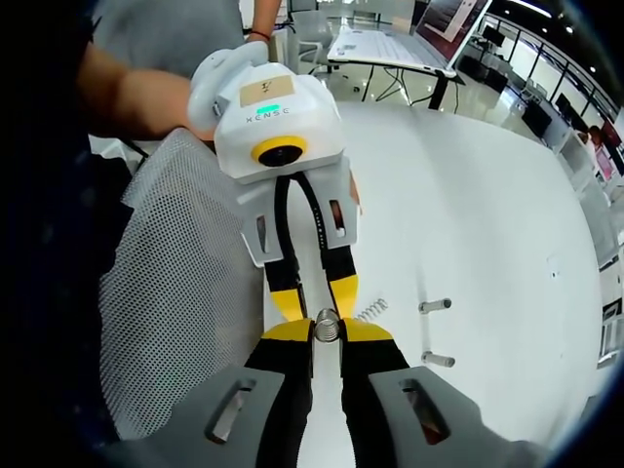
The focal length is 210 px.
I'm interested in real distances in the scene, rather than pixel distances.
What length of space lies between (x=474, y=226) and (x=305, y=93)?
34.0 centimetres

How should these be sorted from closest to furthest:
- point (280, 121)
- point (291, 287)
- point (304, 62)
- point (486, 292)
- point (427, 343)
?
1. point (280, 121)
2. point (291, 287)
3. point (427, 343)
4. point (486, 292)
5. point (304, 62)

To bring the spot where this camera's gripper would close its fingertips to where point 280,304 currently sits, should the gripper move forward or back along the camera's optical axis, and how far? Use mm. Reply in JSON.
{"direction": "forward", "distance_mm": 20}

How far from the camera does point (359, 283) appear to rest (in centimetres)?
24.9

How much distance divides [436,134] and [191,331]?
564 millimetres

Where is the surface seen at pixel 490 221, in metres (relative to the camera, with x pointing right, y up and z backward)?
(0.312, 0.017, -0.282)

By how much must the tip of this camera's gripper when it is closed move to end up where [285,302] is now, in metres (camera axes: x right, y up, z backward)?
(-0.030, 0.009, -0.020)

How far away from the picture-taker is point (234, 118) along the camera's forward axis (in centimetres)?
7.4

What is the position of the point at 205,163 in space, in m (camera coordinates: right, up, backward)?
(-0.131, 0.077, -0.201)

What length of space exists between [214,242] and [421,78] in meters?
3.394

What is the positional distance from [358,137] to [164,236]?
0.361 metres

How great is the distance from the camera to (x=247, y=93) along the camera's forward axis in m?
0.074

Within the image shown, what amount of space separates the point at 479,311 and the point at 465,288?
0.149 ft

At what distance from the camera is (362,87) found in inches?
74.07

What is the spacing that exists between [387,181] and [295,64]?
2145 mm

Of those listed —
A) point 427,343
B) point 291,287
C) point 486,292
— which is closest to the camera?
point 291,287

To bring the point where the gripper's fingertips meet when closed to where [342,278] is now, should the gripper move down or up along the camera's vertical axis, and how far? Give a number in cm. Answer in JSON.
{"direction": "up", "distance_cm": 2.8}

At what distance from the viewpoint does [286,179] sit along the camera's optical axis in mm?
141

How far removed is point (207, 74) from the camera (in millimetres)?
66

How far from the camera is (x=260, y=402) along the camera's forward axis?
4.2 cm

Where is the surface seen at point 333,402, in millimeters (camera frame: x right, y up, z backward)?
(17, -202, -182)

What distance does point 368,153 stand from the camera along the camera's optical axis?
349 millimetres

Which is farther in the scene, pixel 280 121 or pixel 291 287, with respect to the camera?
pixel 291 287

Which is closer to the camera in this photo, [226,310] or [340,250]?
[340,250]

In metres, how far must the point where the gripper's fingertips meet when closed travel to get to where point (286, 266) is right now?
0.050

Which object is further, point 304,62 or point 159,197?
point 304,62

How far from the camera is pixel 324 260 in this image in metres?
0.146
